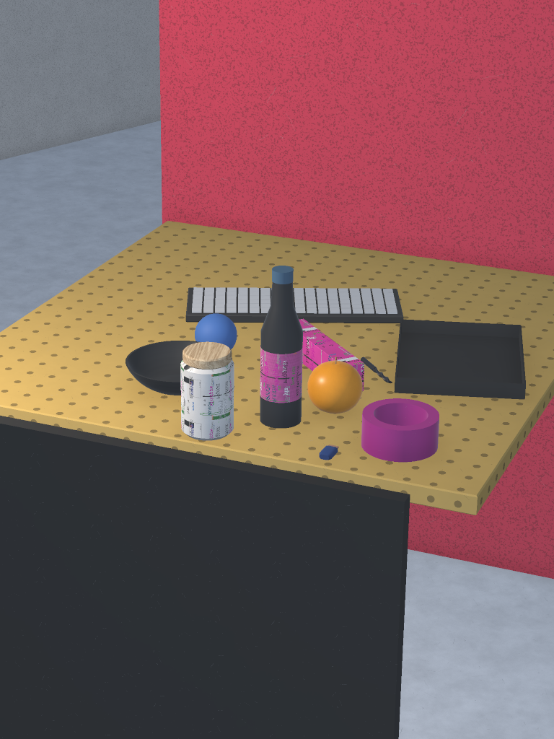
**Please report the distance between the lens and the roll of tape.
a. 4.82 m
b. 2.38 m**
b

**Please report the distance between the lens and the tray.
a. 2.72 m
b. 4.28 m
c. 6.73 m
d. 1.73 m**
a

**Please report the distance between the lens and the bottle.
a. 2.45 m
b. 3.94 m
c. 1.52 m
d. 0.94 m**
a

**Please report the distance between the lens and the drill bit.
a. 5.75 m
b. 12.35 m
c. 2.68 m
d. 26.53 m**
c

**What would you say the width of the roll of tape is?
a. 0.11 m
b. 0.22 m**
a

